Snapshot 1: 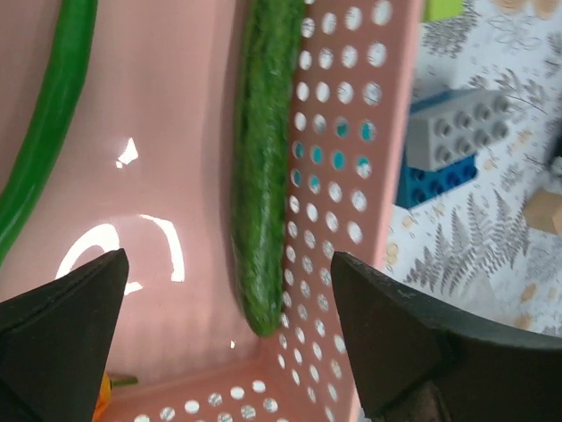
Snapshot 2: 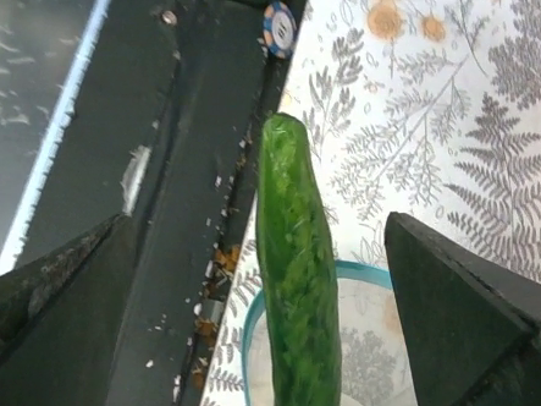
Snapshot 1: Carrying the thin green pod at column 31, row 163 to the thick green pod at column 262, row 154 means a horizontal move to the right in the frame.
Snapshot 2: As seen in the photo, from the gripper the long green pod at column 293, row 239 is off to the right.
